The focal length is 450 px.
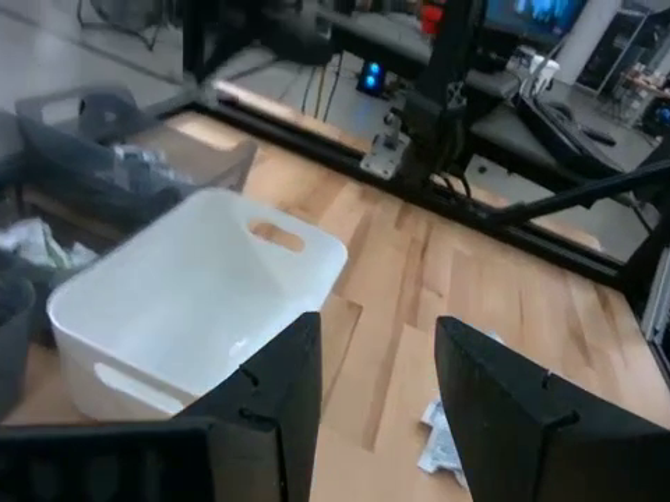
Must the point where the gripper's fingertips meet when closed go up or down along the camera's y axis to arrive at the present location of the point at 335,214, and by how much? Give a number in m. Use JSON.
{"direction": "up", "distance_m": 0.069}

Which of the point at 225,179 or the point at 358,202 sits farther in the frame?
the point at 358,202

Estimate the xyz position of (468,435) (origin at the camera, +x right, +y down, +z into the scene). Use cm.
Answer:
(2.5, 3.5, 8.5)

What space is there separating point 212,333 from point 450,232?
0.401m

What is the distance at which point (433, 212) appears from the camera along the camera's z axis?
0.687m

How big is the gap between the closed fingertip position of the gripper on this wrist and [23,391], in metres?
0.272

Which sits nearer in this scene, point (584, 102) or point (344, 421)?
point (344, 421)

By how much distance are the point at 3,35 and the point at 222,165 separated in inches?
130.18

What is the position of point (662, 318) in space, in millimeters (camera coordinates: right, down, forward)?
(440, 91, 594)

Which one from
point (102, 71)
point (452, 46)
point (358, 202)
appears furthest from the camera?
point (102, 71)

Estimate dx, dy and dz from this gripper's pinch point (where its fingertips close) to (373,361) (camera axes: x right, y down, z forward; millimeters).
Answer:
(22, 79, 293)

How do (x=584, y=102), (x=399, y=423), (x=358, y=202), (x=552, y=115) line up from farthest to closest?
1. (x=584, y=102)
2. (x=552, y=115)
3. (x=358, y=202)
4. (x=399, y=423)

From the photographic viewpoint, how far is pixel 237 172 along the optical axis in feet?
1.524

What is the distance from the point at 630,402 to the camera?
465mm

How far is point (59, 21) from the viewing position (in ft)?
10.870

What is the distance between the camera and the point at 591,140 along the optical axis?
3.379 feet

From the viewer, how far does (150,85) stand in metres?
2.941

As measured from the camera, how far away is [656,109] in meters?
4.639

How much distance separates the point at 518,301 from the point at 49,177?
52.9 centimetres

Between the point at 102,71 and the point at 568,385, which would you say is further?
the point at 102,71

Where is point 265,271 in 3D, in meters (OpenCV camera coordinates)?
(-0.064, 0.019, 0.419)

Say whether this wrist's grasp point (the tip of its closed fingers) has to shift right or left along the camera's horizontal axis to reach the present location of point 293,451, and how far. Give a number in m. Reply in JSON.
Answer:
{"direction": "left", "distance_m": 0.019}

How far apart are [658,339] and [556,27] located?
101.3 cm

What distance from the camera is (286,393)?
67mm

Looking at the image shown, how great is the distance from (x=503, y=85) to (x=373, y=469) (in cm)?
93.2

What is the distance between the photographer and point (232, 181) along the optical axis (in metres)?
0.459

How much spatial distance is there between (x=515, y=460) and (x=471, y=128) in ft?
3.146
